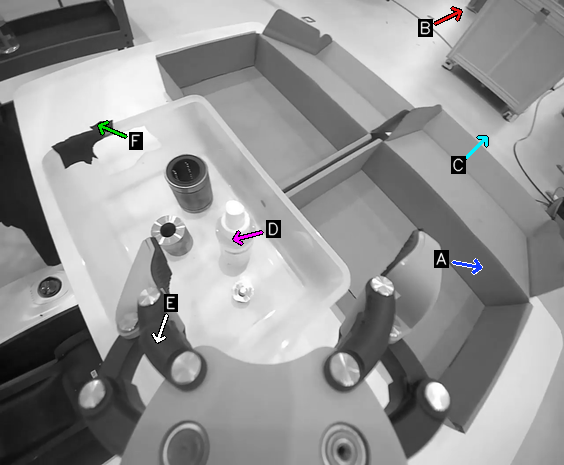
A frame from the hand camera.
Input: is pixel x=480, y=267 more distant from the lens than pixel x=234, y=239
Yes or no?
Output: yes
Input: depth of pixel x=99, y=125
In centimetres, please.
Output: 23.3 cm
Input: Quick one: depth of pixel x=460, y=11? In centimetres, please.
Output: 290.5 cm
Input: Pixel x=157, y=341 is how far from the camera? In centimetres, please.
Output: 6.8 cm
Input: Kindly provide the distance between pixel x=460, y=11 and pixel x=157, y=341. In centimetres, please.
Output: 547.6 cm
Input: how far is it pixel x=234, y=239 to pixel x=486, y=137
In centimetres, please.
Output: 235.0 cm
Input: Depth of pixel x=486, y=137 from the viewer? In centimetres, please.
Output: 155.7 cm
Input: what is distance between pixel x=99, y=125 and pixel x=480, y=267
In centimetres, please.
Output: 55.1 cm
